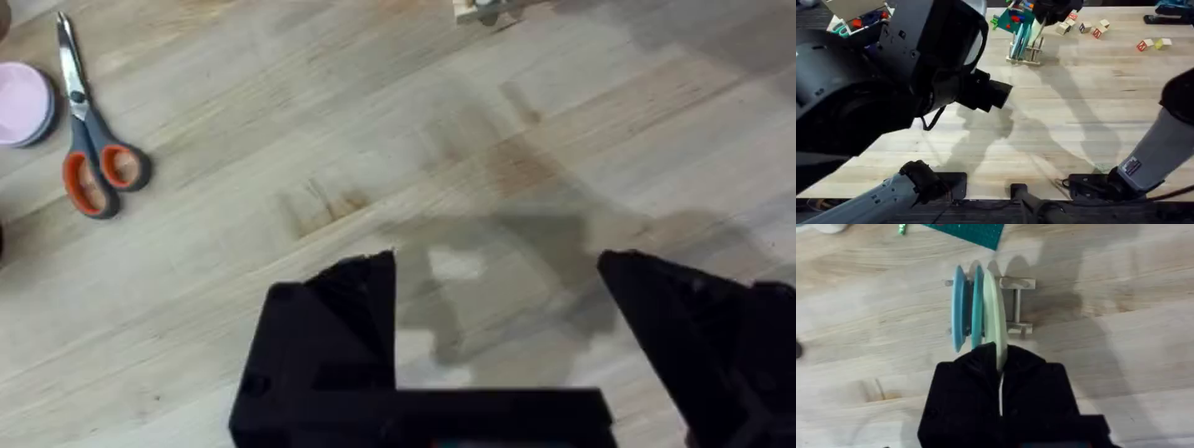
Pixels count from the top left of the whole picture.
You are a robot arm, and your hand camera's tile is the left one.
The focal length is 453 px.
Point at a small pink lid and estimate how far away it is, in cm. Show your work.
Location: (25, 102)
Opposite edges: (26, 66), (26, 143)
Apparent size = 143 - 66 = 77 px
True size ≈ 7.4 cm
Depth = focal length × true size / apparent size = 453 × 7.4 / 77 = 43.5 cm
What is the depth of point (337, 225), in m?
0.404
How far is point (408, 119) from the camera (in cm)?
40.4
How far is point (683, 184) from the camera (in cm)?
37.5
